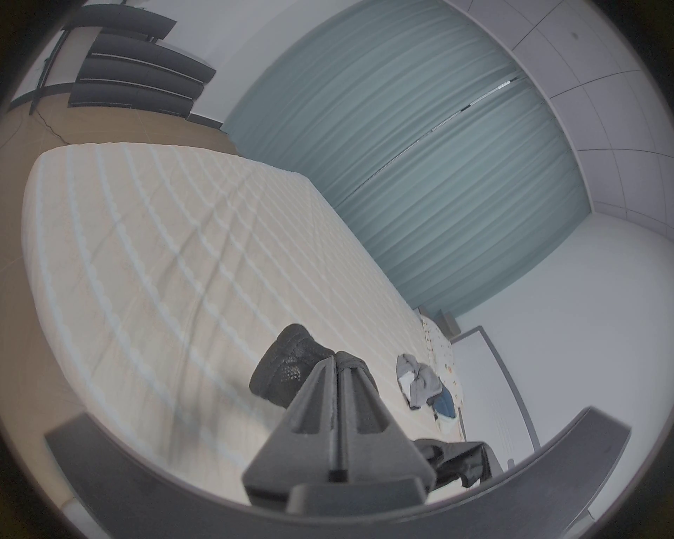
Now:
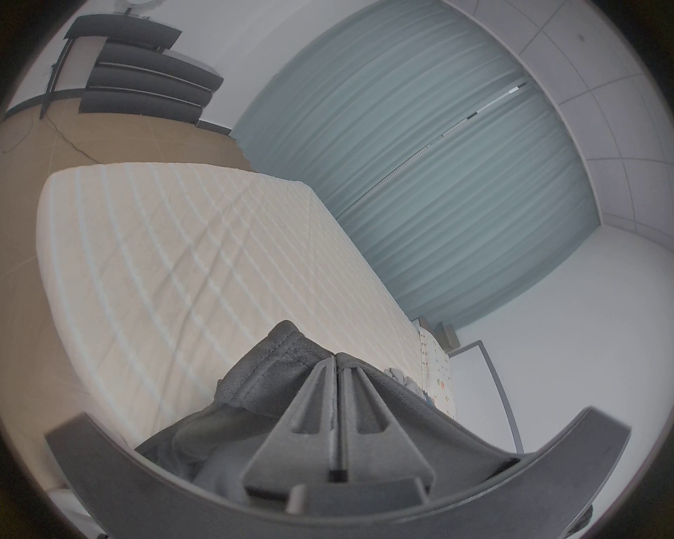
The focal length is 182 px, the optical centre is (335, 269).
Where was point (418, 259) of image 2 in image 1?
[417, 248]
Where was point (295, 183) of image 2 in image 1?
[293, 173]
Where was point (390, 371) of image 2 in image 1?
[403, 357]
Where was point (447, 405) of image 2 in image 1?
[455, 389]
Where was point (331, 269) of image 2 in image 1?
[338, 257]
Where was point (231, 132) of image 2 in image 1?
[222, 125]
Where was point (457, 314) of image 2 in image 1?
[456, 301]
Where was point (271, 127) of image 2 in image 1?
[264, 119]
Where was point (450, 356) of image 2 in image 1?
[452, 342]
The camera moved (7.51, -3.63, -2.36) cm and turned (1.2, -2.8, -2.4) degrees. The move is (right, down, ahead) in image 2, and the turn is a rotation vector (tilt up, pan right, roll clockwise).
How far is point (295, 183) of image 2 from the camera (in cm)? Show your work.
Same point in image 1: (293, 173)
Lens distortion: too large to triangulate
Depth ~ 116.0 cm
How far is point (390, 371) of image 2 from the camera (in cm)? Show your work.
Same point in image 1: (403, 357)
Lens distortion: too large to triangulate
Depth ~ 70.4 cm
